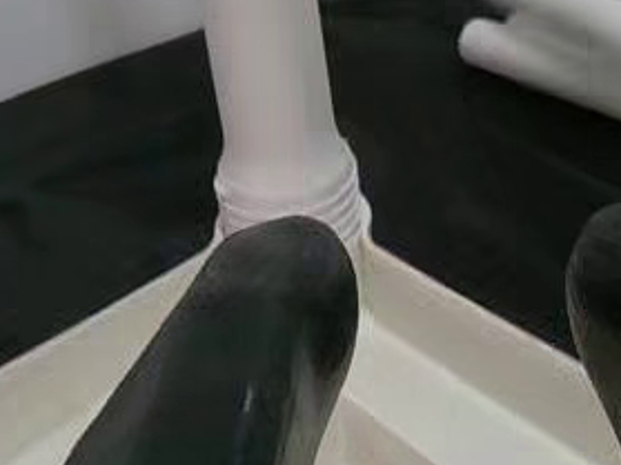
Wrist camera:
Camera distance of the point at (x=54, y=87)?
Around 486 millimetres.

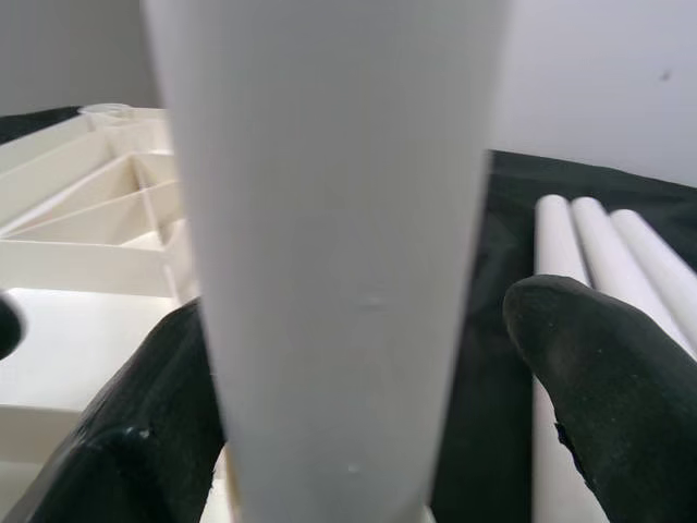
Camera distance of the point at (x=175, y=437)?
Around 61 millimetres.

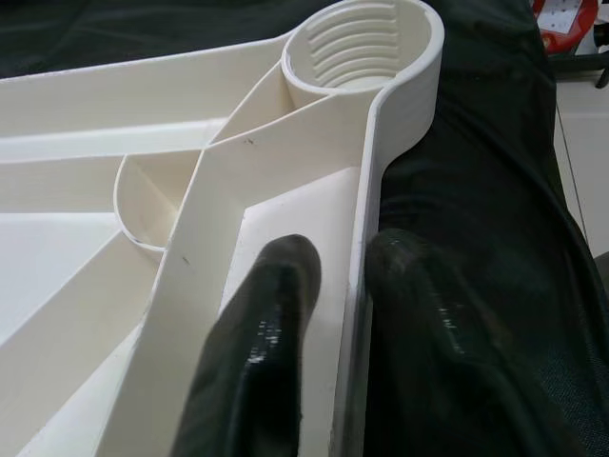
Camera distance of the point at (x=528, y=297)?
Around 121 millimetres.

